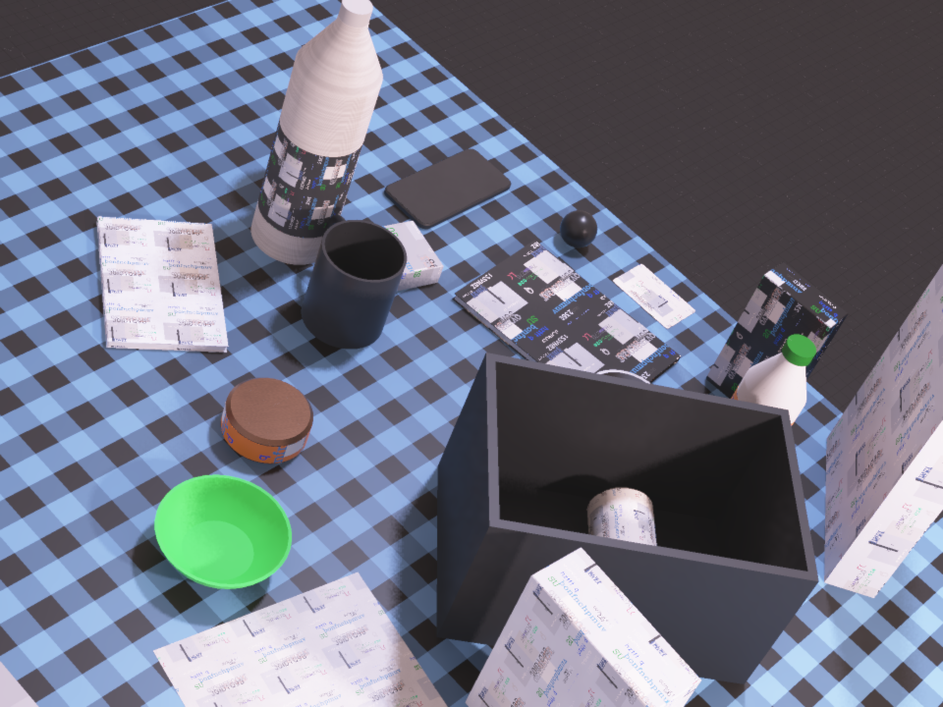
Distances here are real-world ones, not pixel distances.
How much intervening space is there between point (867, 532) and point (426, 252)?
54.9 cm

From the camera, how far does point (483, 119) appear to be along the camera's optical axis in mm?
2115

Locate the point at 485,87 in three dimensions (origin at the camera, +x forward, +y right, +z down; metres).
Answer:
(3.741, 0.030, -0.567)

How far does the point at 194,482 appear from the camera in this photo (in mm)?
1586

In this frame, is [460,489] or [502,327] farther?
[502,327]

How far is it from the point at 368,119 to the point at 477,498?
1.427 ft

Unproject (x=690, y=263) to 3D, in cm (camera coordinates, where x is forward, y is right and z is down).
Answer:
(353.8, 44.1, -18.1)

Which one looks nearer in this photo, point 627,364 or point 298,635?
point 298,635

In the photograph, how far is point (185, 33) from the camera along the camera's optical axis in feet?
6.777

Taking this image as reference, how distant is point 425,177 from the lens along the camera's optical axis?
2000 millimetres

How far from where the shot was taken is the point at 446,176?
201.2cm

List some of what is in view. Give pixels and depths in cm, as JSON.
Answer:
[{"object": "box", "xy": [773, 324], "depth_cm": 182.1}, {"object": "ball", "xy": [579, 229], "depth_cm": 197.2}]

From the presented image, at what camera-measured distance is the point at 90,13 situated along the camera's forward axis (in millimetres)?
3541

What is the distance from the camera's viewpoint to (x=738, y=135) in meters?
3.883

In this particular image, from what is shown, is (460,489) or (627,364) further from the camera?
(627,364)

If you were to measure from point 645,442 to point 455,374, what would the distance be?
0.767 ft

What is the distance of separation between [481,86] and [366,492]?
2.182 m

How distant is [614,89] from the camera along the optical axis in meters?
3.867
